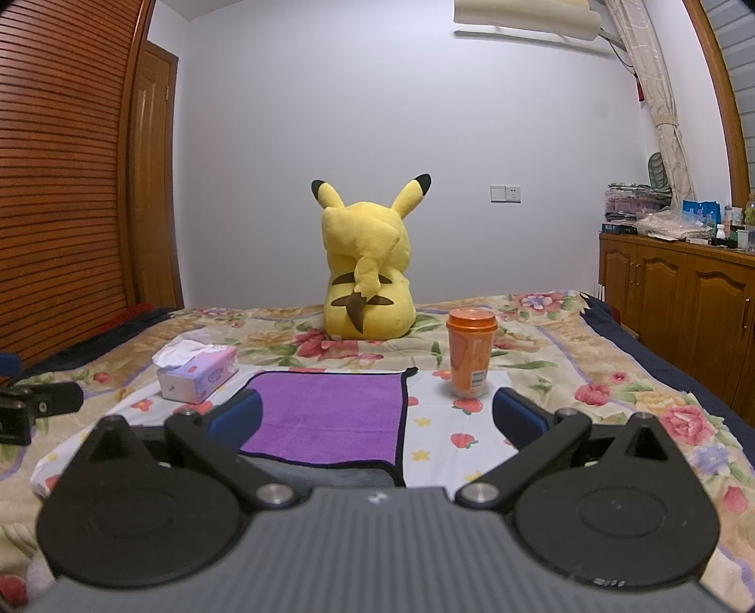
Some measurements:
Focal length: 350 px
> Hit the tissue box at (192, 382) from its right side, as seen in the image: would it move toward the picture's middle?
A. yes B. no
B.
> Subtracting the camera distance of the orange cup from that of the yellow Pikachu plush, is the result negative or positive?
A. positive B. negative
A.
